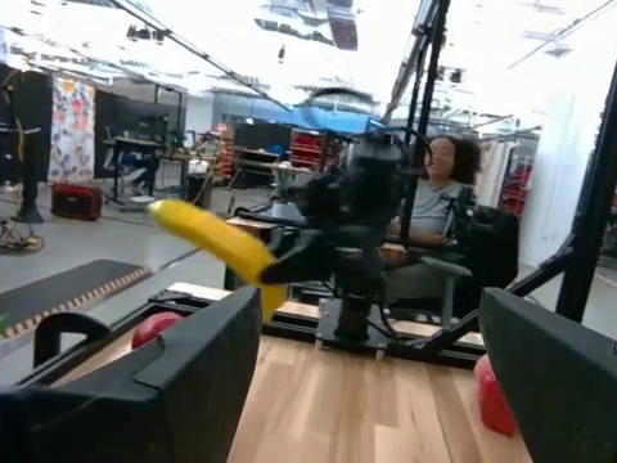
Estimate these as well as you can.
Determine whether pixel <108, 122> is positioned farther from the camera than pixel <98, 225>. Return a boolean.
true
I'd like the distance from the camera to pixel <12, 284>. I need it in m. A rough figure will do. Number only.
2.9
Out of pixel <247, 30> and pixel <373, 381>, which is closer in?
pixel <373, 381>
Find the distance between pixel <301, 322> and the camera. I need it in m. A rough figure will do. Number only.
0.8
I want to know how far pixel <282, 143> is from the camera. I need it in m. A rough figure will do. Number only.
5.6
